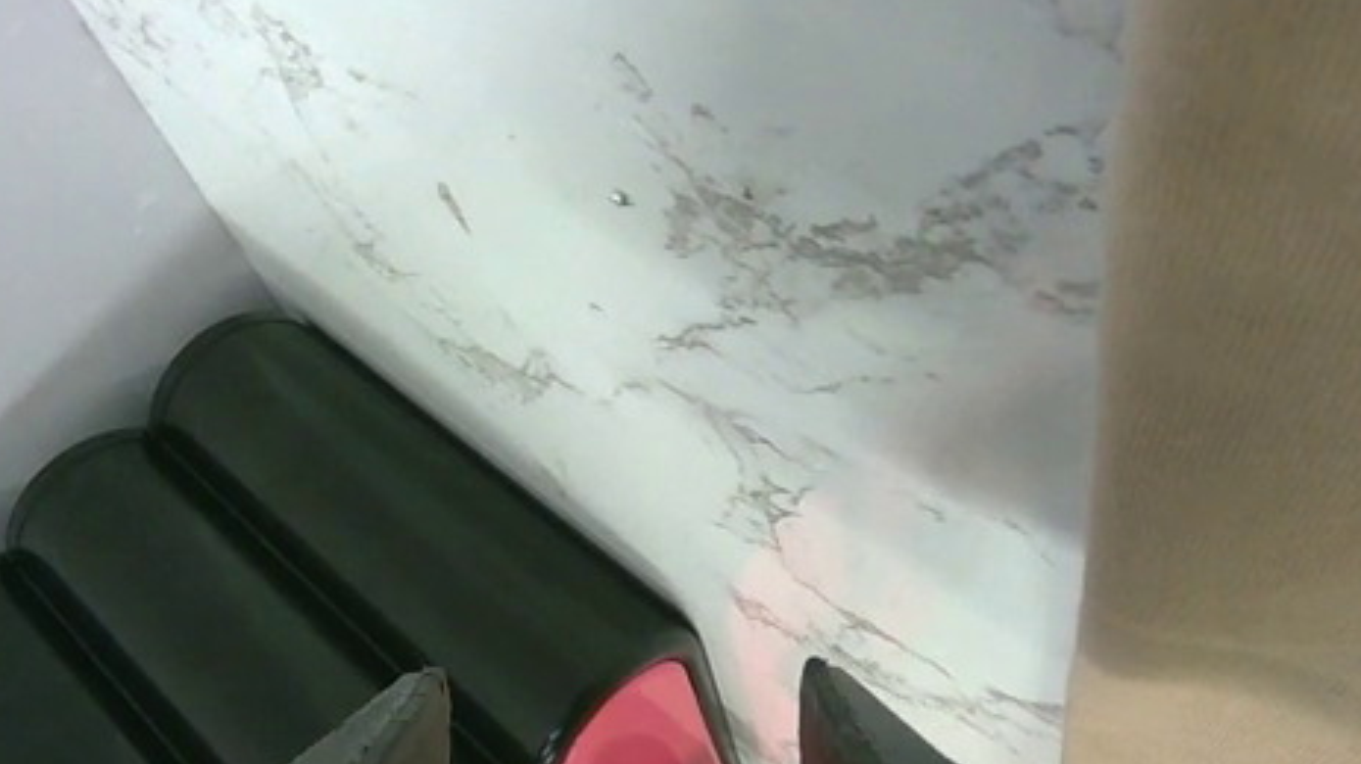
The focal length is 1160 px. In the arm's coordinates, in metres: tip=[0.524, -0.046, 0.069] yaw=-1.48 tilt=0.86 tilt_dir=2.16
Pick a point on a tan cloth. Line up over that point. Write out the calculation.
Tan cloth: pixel (1312, 709)
Where the gripper would land: (876, 437)
Gap right in the image ~ 0.060 m
Gap up in the image ~ 0.018 m, ignoring height (the point only appears below the landing spot because of the viewpoint)
Image right, in the arm's axes = (cos(yaw), sin(yaw)) = (cos(-1.48), sin(-1.48)) = (0.091, -0.996)
Image up, in the arm's axes = (-sin(yaw), cos(yaw)) = (0.996, 0.091)
Move = gap right * image right + gap up * image up = 0.060 * (0.091, -0.996) + 0.018 * (0.996, 0.091) = (0.023, -0.058) m
New position = tip + move = (0.524, -0.046) + (0.023, -0.058) = (0.547, -0.104) m
Length of the move = sqrt(0.023**2 + (-0.058)**2) = 0.062 m
Lined up to begin with (within 0.02 m)? 0.062 >= 0.02, so no
